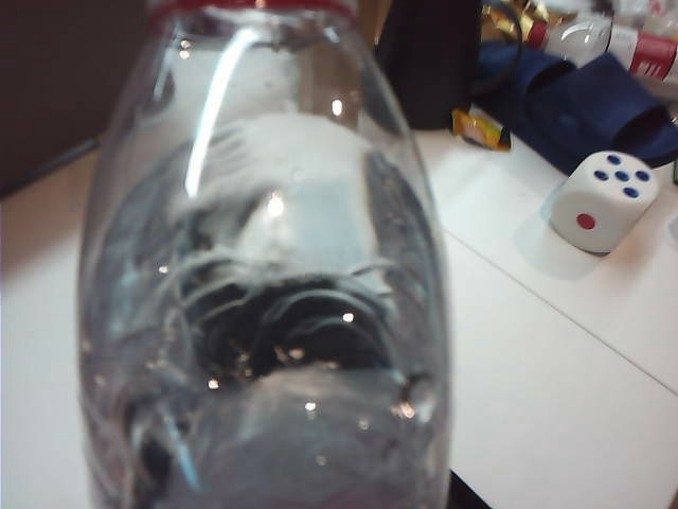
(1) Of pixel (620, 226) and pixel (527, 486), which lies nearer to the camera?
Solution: pixel (527, 486)
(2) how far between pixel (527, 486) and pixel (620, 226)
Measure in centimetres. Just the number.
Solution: 28.0
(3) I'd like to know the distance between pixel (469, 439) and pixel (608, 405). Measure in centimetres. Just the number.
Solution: 14.2
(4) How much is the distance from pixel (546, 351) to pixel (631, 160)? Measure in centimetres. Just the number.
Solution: 23.0
